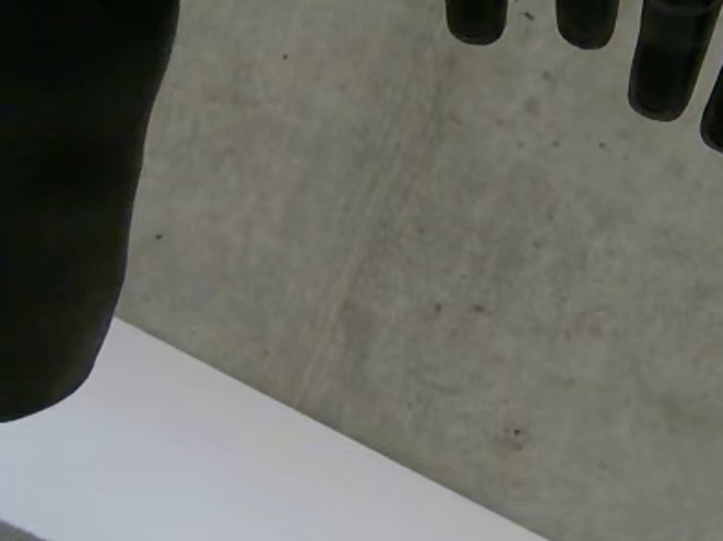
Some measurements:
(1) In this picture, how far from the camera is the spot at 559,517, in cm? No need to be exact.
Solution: 64cm
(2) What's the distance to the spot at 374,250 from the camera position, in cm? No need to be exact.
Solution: 70cm
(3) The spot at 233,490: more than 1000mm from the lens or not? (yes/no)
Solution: no
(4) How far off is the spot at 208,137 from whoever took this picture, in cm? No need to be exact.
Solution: 77cm
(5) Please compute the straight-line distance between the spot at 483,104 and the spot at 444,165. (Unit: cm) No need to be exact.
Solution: 6cm
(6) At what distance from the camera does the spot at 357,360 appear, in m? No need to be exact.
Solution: 0.71m
